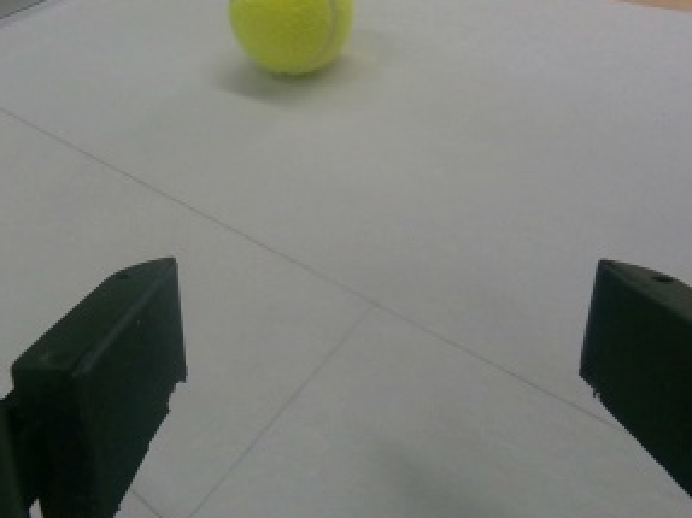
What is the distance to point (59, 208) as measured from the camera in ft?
0.751

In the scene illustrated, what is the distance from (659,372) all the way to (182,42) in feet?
1.131

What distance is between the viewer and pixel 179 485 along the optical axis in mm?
143

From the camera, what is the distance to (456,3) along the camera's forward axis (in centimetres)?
36.6

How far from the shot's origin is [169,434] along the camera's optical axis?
6.05 inches

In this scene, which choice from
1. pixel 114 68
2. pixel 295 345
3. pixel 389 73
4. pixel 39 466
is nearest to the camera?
pixel 39 466

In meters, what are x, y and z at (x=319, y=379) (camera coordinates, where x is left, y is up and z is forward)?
(0.008, -0.038, 0.165)

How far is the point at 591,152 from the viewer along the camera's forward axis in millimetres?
240

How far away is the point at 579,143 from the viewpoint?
246mm

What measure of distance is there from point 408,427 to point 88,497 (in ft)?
0.335

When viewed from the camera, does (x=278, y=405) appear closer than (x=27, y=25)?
Yes

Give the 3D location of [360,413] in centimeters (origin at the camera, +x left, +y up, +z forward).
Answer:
(-0.4, -4.6, 15.7)

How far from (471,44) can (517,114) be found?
81 millimetres

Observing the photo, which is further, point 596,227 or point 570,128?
point 570,128

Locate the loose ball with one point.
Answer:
[292,18]

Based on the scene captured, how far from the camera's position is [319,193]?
22.8 centimetres

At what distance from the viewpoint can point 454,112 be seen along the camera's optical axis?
0.268 metres

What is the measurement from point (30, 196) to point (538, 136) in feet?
0.782
